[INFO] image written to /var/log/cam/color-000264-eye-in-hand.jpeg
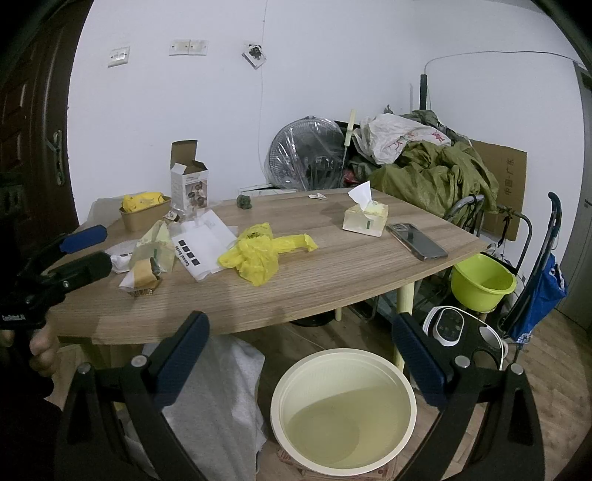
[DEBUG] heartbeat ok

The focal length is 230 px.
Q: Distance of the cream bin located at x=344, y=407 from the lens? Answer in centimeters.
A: 38.2cm
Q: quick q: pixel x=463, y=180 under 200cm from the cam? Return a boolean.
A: True
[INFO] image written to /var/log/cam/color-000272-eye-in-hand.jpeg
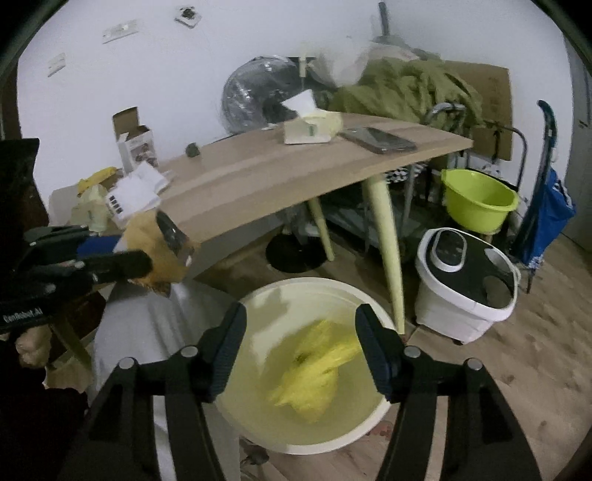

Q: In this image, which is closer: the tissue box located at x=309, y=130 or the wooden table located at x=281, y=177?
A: The wooden table
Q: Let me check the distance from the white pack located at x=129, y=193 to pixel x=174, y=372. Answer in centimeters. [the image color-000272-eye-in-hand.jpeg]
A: 36.4cm
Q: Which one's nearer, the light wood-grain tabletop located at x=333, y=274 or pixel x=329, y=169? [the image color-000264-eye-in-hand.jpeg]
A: The light wood-grain tabletop located at x=333, y=274
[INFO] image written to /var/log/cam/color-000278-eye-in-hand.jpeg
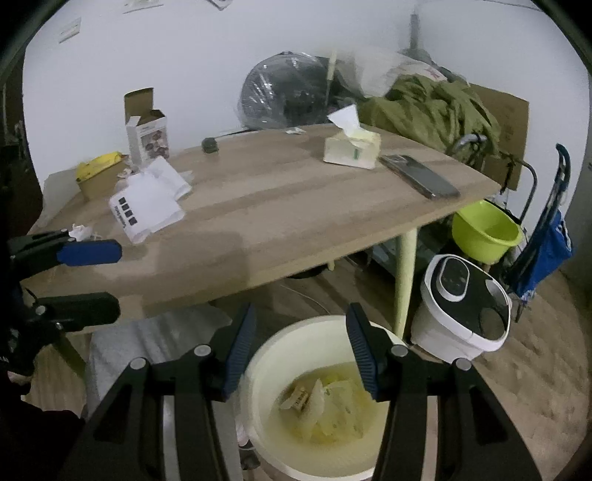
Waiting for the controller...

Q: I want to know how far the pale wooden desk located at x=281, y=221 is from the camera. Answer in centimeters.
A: 25.8cm
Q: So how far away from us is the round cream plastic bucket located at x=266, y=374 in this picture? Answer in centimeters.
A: 26.4cm
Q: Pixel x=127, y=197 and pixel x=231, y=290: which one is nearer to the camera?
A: Pixel x=231, y=290
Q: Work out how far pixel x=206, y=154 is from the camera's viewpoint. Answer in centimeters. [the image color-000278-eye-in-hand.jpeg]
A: 50.6cm
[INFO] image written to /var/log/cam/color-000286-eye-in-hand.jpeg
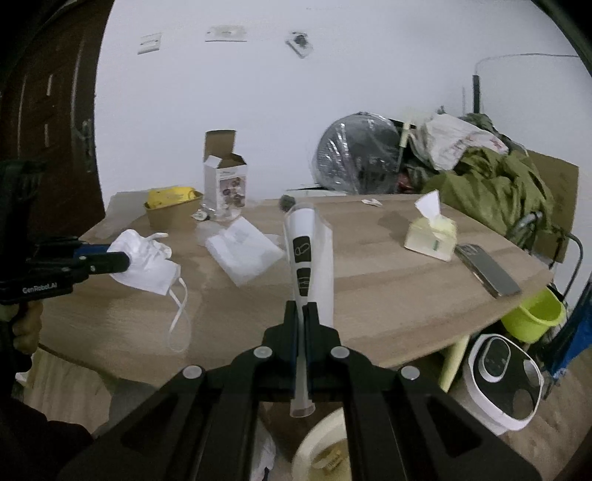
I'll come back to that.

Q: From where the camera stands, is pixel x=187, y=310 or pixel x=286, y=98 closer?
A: Pixel x=187, y=310
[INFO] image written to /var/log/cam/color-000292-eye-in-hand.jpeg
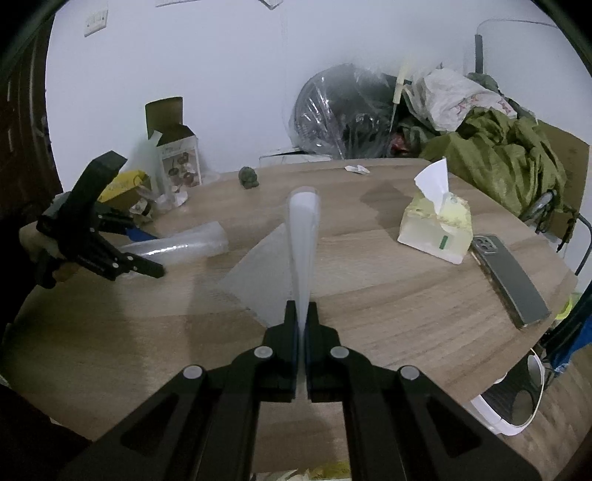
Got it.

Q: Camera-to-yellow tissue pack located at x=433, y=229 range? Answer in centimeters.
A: 23.7cm
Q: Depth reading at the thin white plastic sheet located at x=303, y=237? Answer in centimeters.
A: 13.2cm
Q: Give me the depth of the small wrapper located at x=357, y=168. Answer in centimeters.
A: 51.9cm
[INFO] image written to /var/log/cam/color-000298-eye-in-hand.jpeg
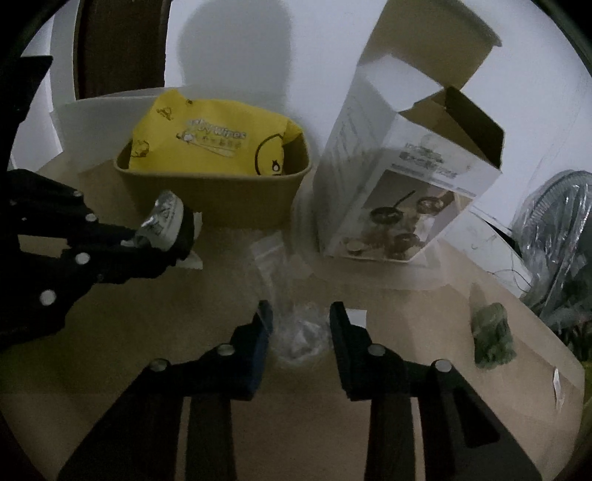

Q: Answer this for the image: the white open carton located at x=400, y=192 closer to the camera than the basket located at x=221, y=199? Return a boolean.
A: True
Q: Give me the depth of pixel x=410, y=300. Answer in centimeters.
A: 17.4cm
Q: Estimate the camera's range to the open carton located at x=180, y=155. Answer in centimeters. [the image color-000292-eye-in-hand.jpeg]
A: 40.4cm
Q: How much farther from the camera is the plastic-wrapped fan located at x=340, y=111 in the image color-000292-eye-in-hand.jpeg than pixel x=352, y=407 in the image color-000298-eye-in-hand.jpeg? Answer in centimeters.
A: 54.5cm
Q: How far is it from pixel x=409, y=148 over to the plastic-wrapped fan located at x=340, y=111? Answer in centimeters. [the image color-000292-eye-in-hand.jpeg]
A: 30.8cm
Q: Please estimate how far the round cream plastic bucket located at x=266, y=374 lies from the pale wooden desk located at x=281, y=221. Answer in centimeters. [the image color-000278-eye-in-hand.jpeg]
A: 19.8cm
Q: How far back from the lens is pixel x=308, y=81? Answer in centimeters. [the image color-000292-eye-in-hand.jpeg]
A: 65.3cm
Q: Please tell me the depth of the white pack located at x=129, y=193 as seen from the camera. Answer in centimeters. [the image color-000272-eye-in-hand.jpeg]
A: 29.6cm
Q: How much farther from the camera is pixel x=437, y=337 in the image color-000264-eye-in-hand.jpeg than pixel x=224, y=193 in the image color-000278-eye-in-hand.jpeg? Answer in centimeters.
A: 32.2cm
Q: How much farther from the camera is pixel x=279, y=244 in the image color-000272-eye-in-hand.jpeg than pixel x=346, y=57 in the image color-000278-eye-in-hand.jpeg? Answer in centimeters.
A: 60.4cm
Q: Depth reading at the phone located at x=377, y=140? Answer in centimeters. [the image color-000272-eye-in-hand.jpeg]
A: 33.6cm
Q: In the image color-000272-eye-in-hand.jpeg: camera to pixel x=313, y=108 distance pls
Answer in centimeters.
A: 39.8cm
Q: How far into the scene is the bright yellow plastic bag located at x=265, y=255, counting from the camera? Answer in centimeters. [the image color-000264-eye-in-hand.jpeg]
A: 34.4cm
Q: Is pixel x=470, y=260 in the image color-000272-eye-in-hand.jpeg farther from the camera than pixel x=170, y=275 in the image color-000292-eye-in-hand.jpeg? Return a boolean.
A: True
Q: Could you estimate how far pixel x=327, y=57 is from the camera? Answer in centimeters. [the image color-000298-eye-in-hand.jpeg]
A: 29.4cm
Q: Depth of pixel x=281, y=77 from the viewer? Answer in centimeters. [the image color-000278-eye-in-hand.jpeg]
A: 72.1cm
